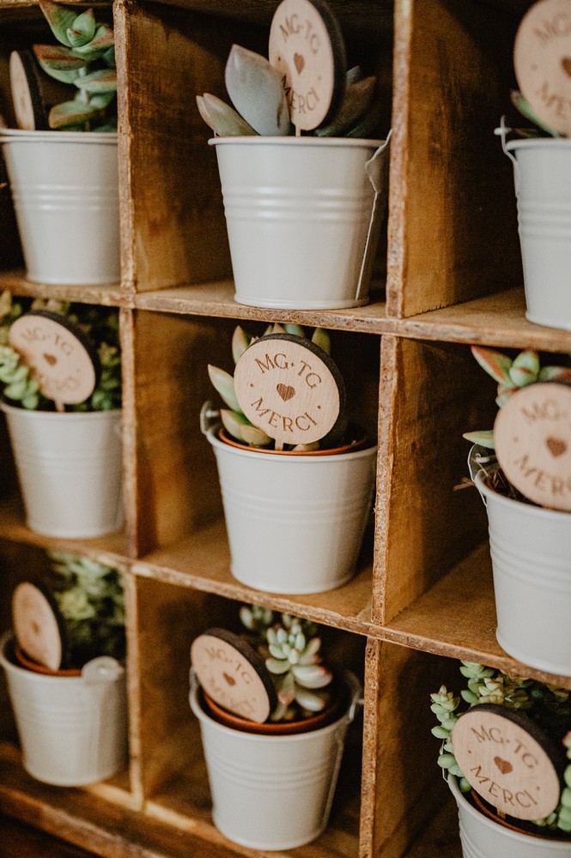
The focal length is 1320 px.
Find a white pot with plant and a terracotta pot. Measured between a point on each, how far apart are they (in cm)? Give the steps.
White pot with plant: at (290, 464), depth ≈ 53.4 cm
Terracotta pot: at (271, 725), depth ≈ 56.8 cm
Offset in the image plane ≈ 11.3 cm
Depth offset = 56.8 - 53.4 = 3.4 cm
Straight-line distance = √(offset in the image plane² + depth offset²) = √(11.3² + 3.4²) = 11.8 cm
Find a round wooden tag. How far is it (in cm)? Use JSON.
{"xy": [289, 388], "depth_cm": 52.3}
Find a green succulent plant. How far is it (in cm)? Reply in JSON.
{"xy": [272, 101], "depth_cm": 50.4}
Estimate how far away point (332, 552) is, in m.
0.55
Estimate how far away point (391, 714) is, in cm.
54.7
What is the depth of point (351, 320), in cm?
50.6
